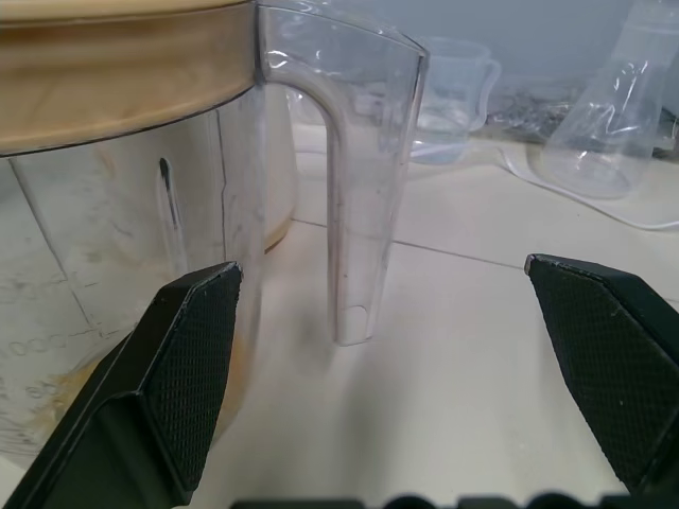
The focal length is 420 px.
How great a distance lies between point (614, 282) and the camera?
7.6cm

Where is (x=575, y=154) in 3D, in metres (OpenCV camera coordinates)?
(0.234, -0.096, 0.401)

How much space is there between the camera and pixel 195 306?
7.5 cm

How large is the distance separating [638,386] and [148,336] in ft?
0.259

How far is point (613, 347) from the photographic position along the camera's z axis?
0.235ft

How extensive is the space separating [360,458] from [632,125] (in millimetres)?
377

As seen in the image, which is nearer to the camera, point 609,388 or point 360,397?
point 609,388

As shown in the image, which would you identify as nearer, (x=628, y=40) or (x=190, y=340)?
(x=190, y=340)

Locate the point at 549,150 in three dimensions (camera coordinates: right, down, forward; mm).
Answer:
(217, -105, 419)

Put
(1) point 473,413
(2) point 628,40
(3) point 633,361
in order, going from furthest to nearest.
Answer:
(2) point 628,40, (1) point 473,413, (3) point 633,361

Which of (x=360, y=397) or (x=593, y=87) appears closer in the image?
(x=360, y=397)

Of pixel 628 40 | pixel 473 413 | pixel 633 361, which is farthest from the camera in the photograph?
pixel 628 40

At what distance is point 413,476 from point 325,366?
75 millimetres

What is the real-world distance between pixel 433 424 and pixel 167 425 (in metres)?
0.188

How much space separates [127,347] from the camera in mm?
65

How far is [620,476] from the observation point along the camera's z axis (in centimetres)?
7.0

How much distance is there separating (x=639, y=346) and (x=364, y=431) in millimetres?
171

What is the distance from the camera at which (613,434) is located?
72 mm

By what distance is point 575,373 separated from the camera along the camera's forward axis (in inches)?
3.27

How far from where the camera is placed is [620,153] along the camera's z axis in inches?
15.37

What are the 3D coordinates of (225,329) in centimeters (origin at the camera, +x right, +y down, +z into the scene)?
(-2.3, 1.6, 8.9)

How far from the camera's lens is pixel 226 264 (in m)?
0.099
